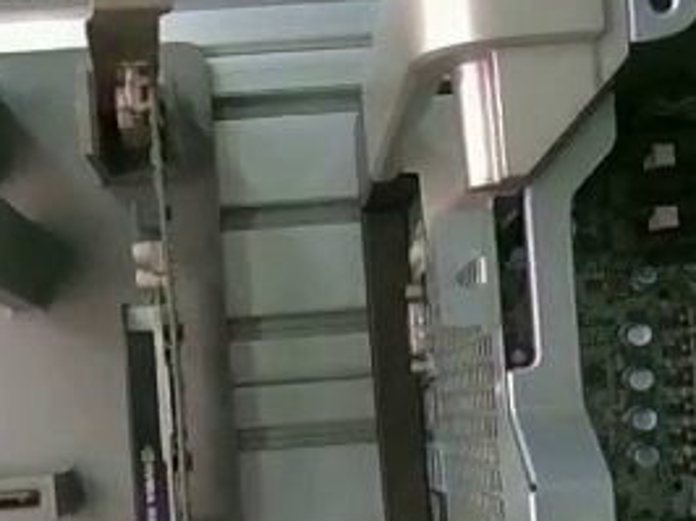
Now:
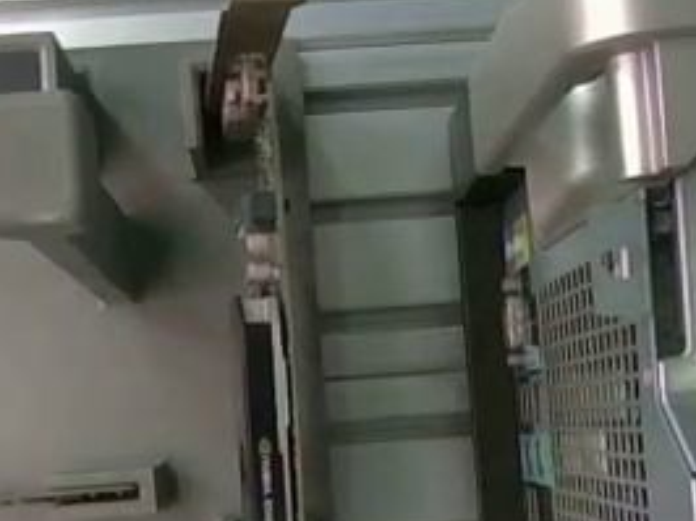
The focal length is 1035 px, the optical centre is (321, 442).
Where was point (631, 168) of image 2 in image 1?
[476, 178]
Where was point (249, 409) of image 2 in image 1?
[132, 417]
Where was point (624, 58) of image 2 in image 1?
[467, 67]
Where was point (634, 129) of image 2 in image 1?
[478, 139]
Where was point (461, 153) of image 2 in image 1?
[362, 159]
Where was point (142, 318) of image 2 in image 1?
[48, 325]
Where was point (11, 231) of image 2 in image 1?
out of view
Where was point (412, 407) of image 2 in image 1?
[321, 413]
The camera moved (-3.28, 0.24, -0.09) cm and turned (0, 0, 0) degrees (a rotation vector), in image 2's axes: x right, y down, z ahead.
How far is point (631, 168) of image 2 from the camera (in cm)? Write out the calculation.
Same point in image 1: (476, 178)
Lens distortion: small
Corrected for the turn = (476, 178) rotated by (0, 0, 0) degrees = (476, 178)
Shift in x = 476 - 631 = -155 px
Pixels from centre = 476 - 321 = 155 px
Depth = (focal length · move right - pixels from centre · move ahead) / shift = (1035 · (-3.28) - 155 · (-0.09)) / (-155) = (-3394.8 - (-13.95)) / (-155) = -3380.85 / (-155) = 21.8 cm
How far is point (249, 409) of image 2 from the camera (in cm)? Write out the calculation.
Same point in image 1: (132, 417)
Lens distortion: small
Corrected for the turn = (132, 417) rotated by (0, 0, 0) degrees = (132, 417)
Shift in x = 132 - 249 = -117 px
Pixels from centre = 132 - 321 = -189 px
Depth = (focal length · move right - pixels from centre · move ahead) / shift = (1035 · (-3.28) - (-189) · (-0.09)) / (-117) = (-3394.8 - 17.01) / (-117) = -3411.81 / (-117) = 29.2 cm
